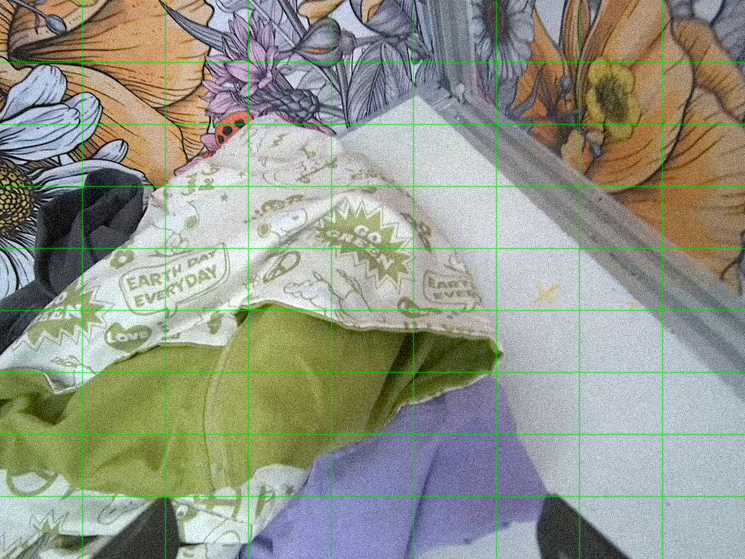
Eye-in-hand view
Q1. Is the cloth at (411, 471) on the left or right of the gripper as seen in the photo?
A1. Right.

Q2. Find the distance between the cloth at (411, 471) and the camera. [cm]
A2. 19.7 centimeters.

